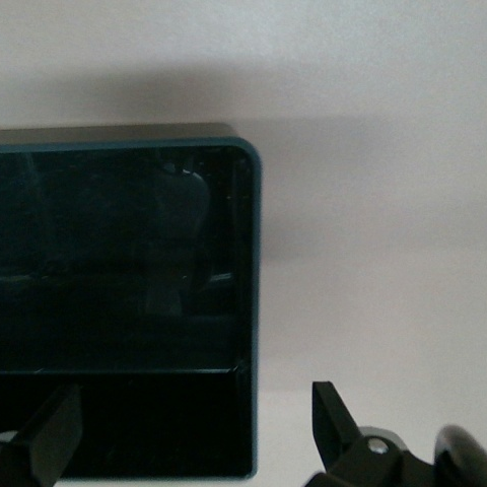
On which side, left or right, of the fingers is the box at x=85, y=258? Left.
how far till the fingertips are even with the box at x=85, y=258 ~16.1cm.
